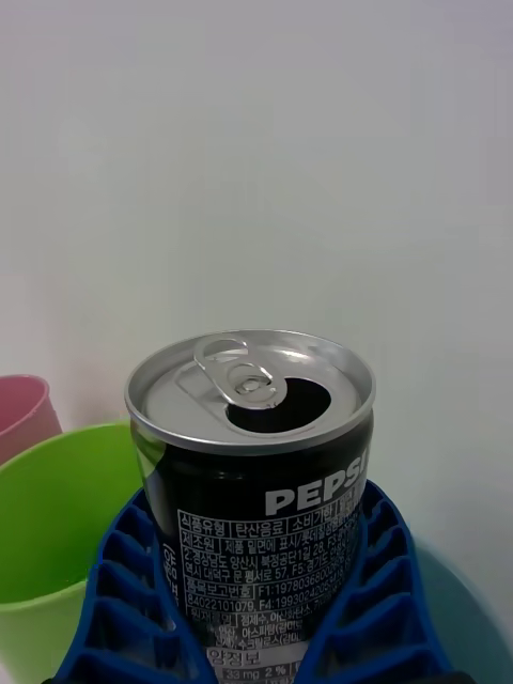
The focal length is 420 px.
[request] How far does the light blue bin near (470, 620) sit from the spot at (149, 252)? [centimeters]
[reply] 31.8 centimetres
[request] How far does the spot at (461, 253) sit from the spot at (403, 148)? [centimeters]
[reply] 6.1 centimetres
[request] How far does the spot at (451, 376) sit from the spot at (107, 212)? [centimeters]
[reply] 29.7 centimetres
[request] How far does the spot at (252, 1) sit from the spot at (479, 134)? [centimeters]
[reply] 14.2 centimetres
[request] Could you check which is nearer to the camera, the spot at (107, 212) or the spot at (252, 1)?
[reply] The spot at (252, 1)
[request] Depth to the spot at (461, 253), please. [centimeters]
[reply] 21.2 centimetres
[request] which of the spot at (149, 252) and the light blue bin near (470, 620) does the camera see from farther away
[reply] The spot at (149, 252)
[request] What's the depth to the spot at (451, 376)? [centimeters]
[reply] 24.0 centimetres
